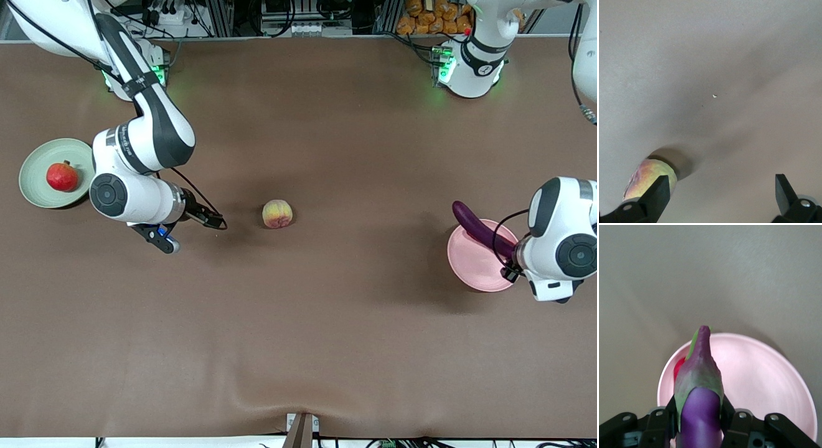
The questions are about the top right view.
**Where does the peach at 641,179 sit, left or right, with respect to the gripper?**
Left

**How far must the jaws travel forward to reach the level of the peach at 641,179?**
8.4 centimetres

